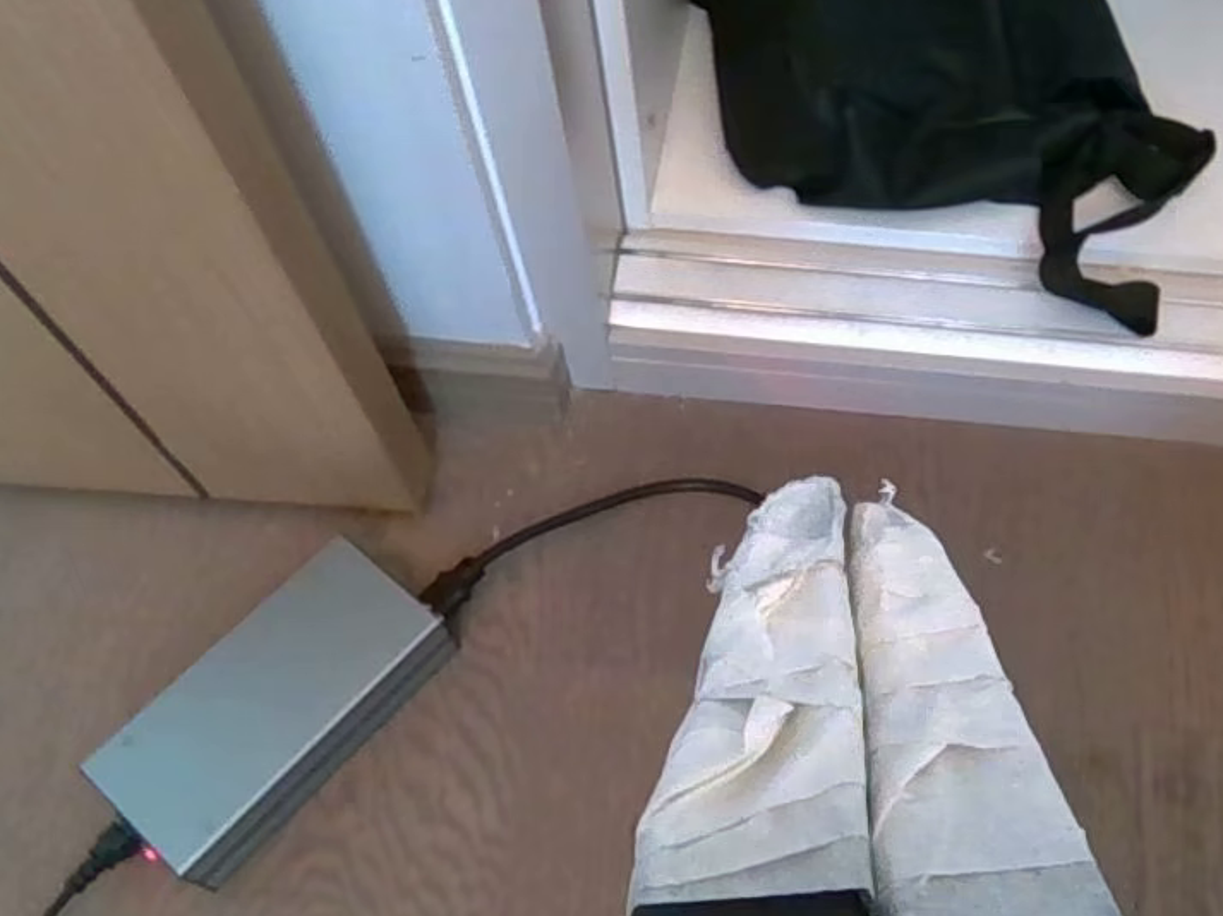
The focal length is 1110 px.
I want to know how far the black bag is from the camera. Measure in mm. approximately 810 mm
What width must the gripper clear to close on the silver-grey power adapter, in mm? approximately 115 mm
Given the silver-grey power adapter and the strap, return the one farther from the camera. the strap
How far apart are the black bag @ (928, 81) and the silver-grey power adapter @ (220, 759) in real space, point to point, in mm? approximately 678 mm
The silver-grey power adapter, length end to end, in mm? approximately 217 mm
